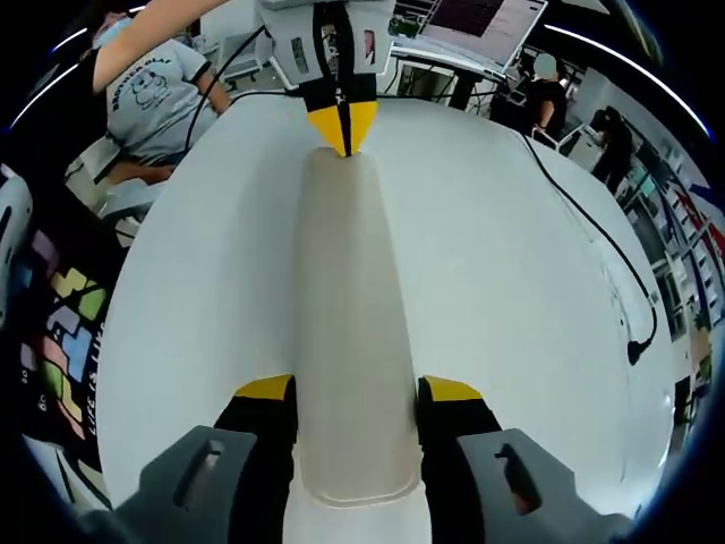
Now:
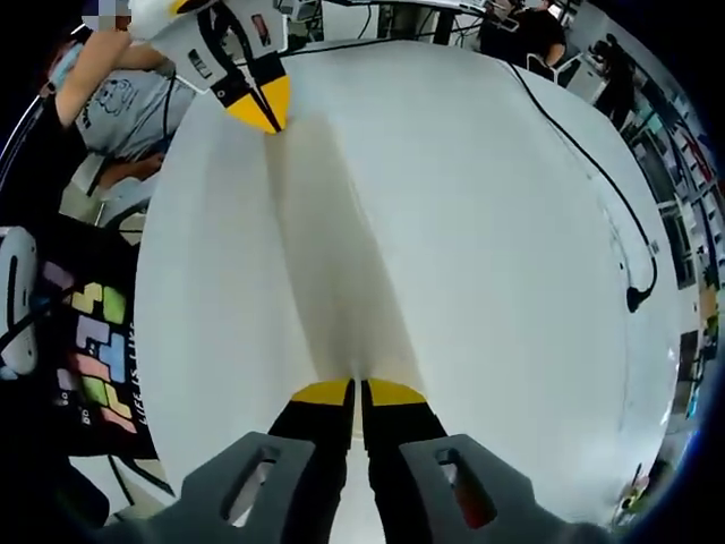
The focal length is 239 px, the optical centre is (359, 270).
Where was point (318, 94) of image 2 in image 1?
hidden
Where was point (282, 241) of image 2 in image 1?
[298, 267]
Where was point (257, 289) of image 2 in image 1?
[262, 312]
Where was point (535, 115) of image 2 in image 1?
[541, 179]
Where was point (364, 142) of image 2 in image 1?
[389, 185]
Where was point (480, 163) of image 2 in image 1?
[496, 219]
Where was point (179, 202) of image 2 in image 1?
[190, 206]
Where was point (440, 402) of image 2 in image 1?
hidden
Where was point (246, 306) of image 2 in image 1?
[245, 329]
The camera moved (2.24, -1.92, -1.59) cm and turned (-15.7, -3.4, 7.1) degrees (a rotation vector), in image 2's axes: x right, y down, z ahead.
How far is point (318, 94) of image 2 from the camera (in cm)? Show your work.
Same point in image 1: hidden, so can't triangulate
Estimated depth ≈ 21.9 cm
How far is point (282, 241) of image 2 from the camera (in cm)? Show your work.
Same point in image 1: (298, 267)
Lens distortion: small
Corrected for the turn = (298, 267) rotated by (15.7, 3.4, -7.1) degrees = (307, 207)
Shift in y = 207 - 241 = -34 px
Pixels from centre = 207 - 270 = -63 px
Depth = (focal length · move down - pixels from centre · move ahead) / shift = (239 · (-1.92) - (-63) · (-1.59)) / (-34) = (-458.88 - 100.17) / (-34) = -559.05 / (-34) = 16.4 cm
